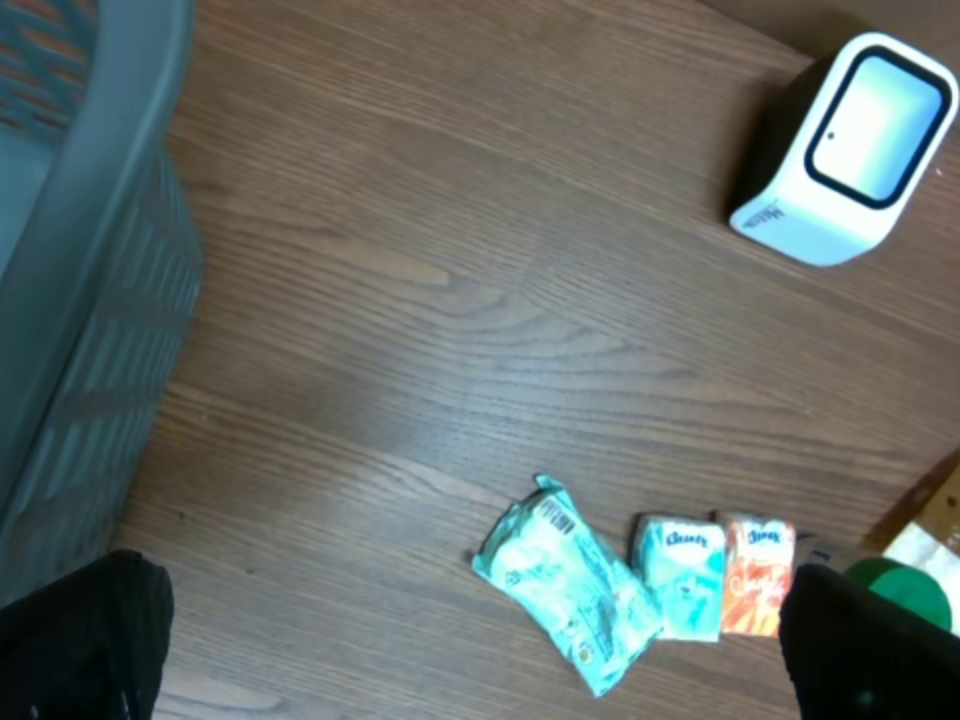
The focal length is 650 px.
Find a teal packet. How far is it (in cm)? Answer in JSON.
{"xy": [545, 559], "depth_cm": 40.7}
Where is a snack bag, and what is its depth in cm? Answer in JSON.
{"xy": [759, 539], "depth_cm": 42.9}
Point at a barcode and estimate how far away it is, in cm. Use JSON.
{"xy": [551, 509], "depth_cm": 41.0}
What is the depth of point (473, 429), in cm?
42.5
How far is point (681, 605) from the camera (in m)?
0.42
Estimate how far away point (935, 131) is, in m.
0.40
